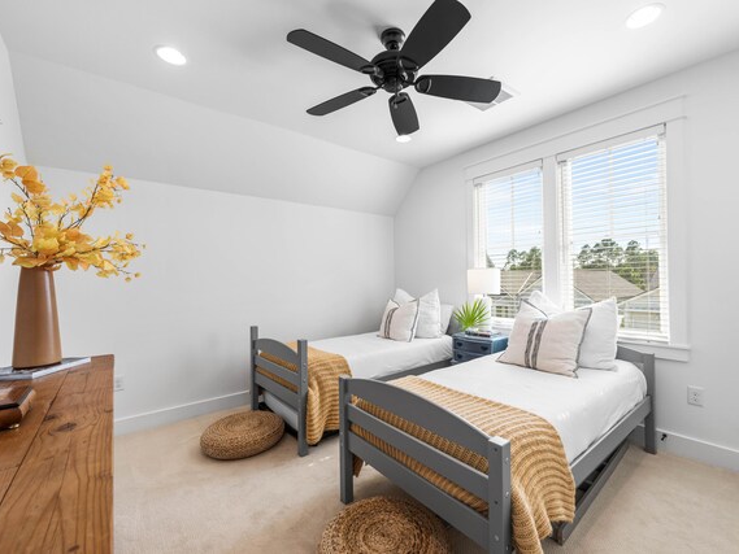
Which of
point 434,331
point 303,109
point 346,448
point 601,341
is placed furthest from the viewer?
point 434,331

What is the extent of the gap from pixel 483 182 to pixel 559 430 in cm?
277

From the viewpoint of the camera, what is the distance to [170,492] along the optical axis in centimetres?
218

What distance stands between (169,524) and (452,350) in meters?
2.56

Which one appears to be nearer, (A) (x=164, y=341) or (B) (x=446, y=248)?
(A) (x=164, y=341)

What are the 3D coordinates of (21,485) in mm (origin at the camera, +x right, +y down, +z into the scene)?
(-582, 351, 623)

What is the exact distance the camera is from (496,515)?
1198 millimetres

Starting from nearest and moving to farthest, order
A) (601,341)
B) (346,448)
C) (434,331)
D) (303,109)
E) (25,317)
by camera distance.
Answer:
1. (25,317)
2. (346,448)
3. (601,341)
4. (303,109)
5. (434,331)

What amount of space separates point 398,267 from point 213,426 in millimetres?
2883

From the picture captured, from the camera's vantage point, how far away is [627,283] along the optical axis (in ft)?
8.68

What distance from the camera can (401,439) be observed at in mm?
1603

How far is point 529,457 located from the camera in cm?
137

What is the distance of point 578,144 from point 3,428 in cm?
361

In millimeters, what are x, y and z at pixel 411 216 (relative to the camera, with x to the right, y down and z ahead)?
(554, -794, 4584)

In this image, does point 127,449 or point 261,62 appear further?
point 127,449

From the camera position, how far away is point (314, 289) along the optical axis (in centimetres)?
415

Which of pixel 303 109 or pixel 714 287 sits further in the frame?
pixel 303 109

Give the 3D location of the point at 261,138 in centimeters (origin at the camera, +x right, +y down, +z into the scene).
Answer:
(-97, -126, 326)

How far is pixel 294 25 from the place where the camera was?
6.40 ft

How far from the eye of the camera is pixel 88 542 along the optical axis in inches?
19.5

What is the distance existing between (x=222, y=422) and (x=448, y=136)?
3.20 metres

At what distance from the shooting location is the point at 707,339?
88.8 inches

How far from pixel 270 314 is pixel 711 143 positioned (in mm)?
3885
